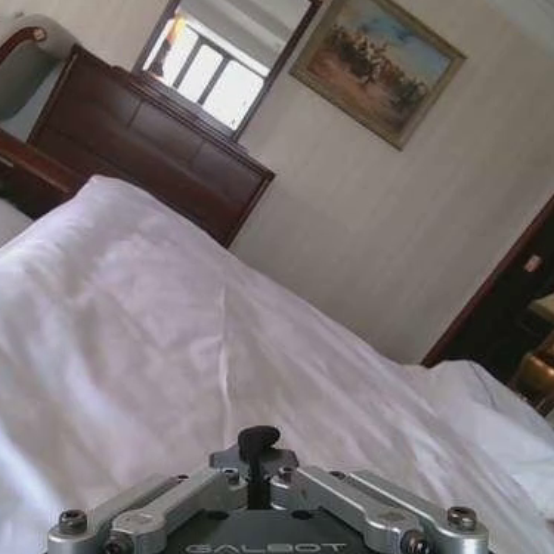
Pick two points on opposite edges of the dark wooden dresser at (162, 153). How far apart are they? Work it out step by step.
True size ≈ 114.4 cm
Opposite edges: (51, 94), (254, 203)
Apparent size = √((254 - 51)² + (203 - 94)²) = 230 px
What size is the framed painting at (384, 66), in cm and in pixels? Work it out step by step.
True size ≈ 78.9 cm
Opposite edges: (321, 22), (433, 101)
Apparent size = √((433 - 321)² + (101 - 22)²) = 137 px
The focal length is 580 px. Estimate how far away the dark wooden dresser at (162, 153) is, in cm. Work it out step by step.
Depth = focal length × true size / apparent size = 580 × 114.4 / 230 = 288.5 cm
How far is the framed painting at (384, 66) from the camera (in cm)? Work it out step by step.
Depth = focal length × true size / apparent size = 580 × 78.9 / 137 = 334.0 cm
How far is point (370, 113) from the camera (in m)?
3.37
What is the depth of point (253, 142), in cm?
339.8
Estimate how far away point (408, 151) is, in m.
3.45
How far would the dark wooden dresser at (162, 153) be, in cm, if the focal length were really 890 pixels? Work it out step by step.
Depth = focal length × true size / apparent size = 890 × 114.4 / 230 = 442.7 cm
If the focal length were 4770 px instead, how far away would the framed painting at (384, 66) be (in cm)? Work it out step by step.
Depth = focal length × true size / apparent size = 4770 × 78.9 / 137 = 2747.1 cm
